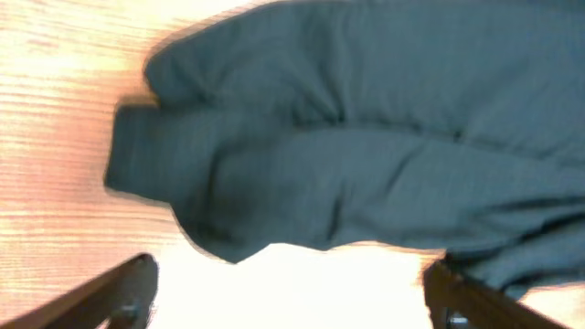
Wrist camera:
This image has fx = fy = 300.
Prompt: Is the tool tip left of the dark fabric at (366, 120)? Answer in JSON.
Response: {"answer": true}

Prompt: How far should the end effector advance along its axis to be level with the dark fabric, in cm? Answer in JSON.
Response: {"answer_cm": 19.4}

